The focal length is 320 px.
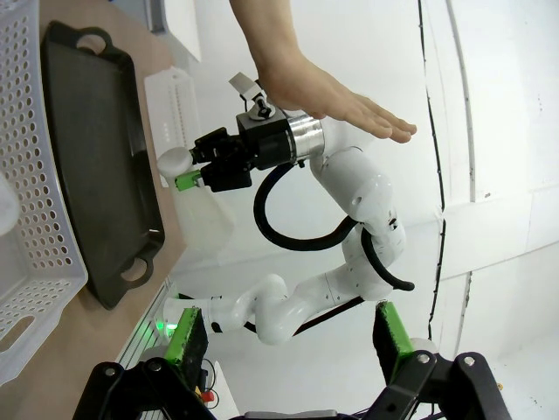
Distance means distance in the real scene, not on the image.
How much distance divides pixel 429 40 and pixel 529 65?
720 mm

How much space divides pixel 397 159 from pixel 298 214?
1.937 ft

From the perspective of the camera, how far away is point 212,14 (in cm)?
134.0

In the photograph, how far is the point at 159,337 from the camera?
873 mm

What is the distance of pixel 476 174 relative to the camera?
58.77 inches

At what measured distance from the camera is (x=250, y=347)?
1883mm

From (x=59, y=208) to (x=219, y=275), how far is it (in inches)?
66.10

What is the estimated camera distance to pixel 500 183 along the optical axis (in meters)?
1.502

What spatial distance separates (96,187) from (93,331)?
20.7 cm

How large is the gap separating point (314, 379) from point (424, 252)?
111.4 cm

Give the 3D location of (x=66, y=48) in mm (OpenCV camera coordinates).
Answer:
(-304, -237, 335)

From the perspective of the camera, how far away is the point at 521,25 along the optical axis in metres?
1.225

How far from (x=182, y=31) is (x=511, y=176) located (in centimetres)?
184.1

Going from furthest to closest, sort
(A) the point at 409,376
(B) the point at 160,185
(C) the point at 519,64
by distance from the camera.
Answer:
(C) the point at 519,64, (B) the point at 160,185, (A) the point at 409,376

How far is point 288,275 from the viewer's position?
72.78 inches

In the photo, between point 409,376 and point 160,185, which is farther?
point 160,185

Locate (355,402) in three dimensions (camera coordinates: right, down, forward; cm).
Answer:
(56.0, 138.6, 201.6)

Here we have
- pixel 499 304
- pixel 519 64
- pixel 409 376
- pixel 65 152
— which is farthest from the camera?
pixel 499 304

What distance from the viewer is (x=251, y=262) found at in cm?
184.2

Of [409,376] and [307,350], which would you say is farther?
[307,350]

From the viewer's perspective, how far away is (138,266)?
0.523 m

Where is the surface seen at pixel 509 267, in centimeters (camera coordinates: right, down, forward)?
(152.2, 34.9, 168.4)

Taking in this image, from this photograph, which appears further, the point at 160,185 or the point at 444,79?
the point at 444,79
